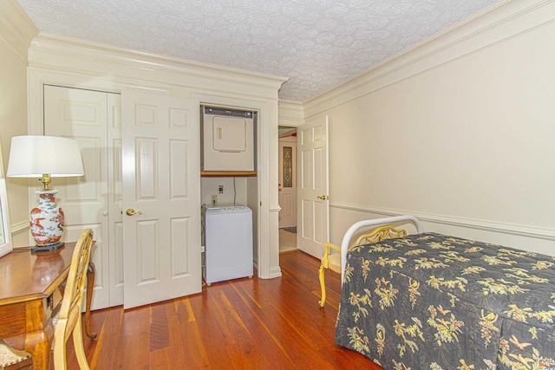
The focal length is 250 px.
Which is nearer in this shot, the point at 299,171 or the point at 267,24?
the point at 267,24

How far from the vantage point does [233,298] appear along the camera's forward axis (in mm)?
2623

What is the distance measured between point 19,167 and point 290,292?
97.2 inches

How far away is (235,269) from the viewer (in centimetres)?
310

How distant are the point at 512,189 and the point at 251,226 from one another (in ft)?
8.34

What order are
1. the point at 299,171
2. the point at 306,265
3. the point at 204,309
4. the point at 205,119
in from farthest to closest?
the point at 299,171 → the point at 306,265 → the point at 205,119 → the point at 204,309

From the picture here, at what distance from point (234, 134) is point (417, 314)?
261cm

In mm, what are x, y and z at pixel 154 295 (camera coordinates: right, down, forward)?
(-1241, 1114, 2523)

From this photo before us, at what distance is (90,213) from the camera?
238 centimetres

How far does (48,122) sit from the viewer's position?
222cm

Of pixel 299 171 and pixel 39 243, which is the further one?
pixel 299 171

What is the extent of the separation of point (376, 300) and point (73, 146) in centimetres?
230

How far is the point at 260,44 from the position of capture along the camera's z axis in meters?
2.33

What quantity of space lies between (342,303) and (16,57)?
317cm

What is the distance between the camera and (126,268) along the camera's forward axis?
2402 mm

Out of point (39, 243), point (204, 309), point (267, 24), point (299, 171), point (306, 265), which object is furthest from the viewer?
point (299, 171)

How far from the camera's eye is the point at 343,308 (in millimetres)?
1819

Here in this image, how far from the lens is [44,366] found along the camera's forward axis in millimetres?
1024

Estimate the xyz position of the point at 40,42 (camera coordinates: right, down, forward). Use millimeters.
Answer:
(-2070, -1241, 2178)

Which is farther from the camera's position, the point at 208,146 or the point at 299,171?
the point at 299,171

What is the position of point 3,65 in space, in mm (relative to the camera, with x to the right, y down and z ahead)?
(-1967, -860, 1794)

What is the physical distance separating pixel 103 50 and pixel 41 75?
560mm

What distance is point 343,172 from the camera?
3.52 metres
